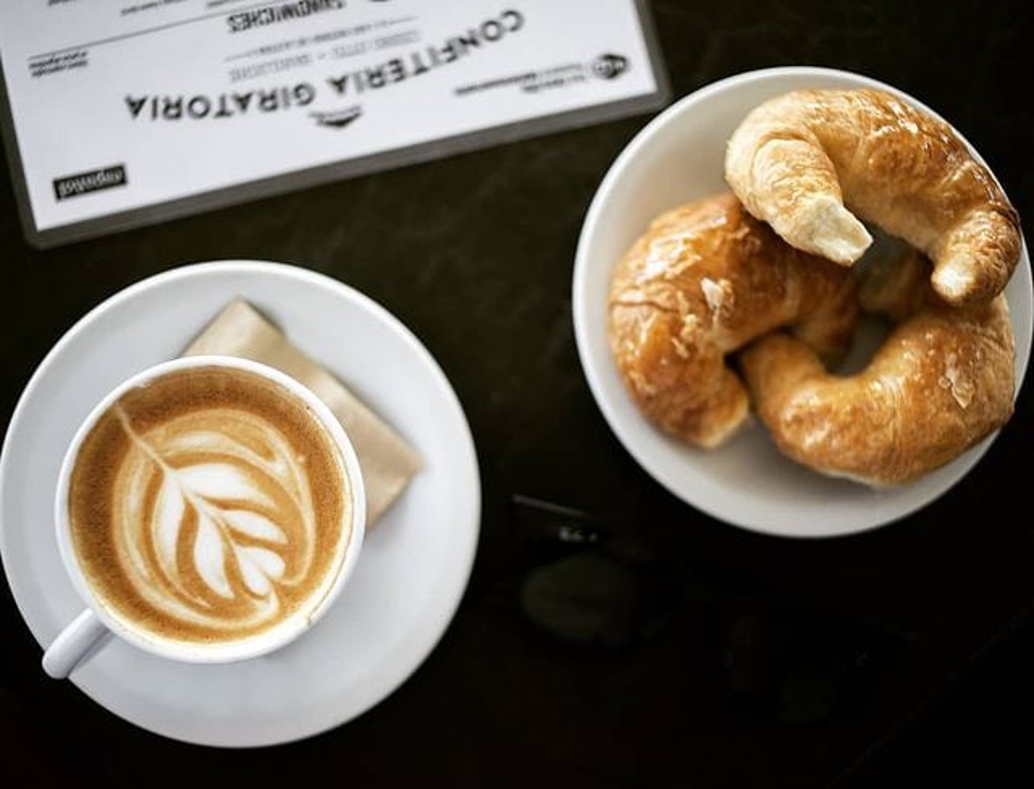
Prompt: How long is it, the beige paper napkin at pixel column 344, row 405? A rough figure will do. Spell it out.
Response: Eight centimetres.

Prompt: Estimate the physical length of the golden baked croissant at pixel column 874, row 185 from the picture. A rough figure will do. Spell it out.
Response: Ten centimetres.

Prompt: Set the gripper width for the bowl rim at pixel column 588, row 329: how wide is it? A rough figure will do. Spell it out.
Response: Sixteen centimetres.

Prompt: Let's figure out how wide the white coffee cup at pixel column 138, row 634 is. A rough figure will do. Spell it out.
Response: Nine centimetres.

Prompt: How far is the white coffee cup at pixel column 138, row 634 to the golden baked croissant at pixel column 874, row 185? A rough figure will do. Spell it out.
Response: Twenty-seven centimetres.

